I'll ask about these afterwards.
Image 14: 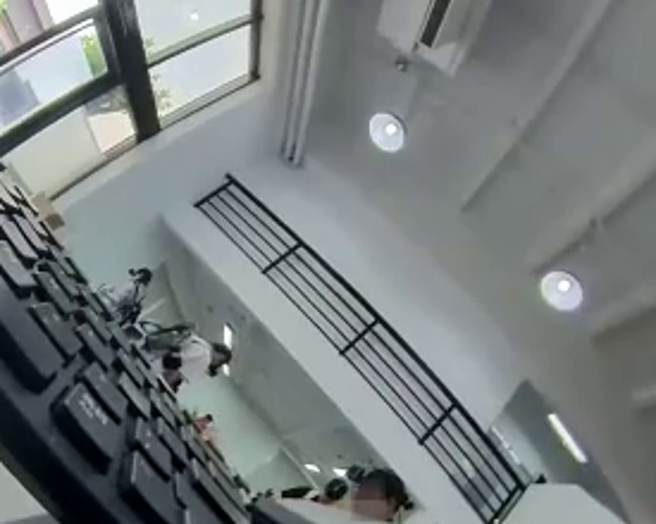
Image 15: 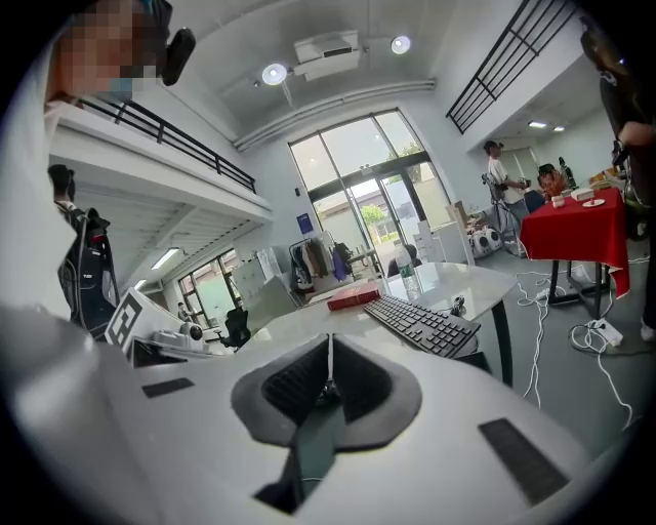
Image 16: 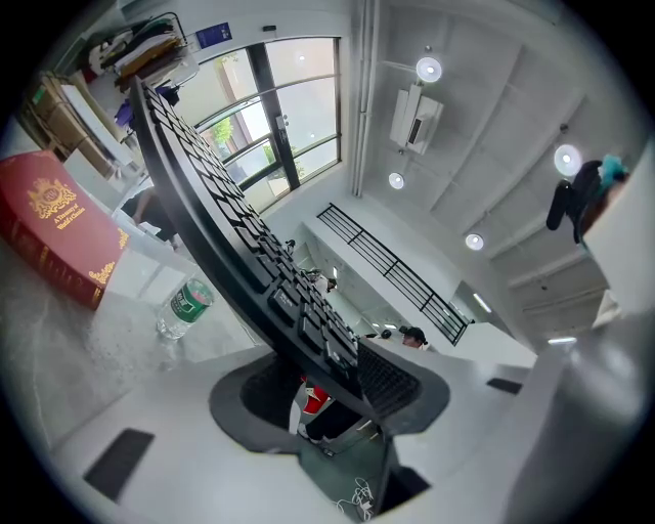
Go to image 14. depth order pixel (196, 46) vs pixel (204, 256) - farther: pixel (204, 256)
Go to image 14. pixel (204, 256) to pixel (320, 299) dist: 1.53 metres
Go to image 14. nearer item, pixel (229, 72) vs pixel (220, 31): pixel (220, 31)
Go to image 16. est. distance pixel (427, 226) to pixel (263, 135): 5.04 metres
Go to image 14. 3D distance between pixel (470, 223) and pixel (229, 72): 3.72 metres
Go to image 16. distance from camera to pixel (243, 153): 2.36 metres
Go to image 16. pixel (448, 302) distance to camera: 3.70 metres
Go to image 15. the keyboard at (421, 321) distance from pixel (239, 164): 4.25 metres
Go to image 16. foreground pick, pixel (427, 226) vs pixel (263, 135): pixel (263, 135)
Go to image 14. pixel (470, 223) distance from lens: 5.34 metres
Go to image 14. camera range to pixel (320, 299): 4.55 metres
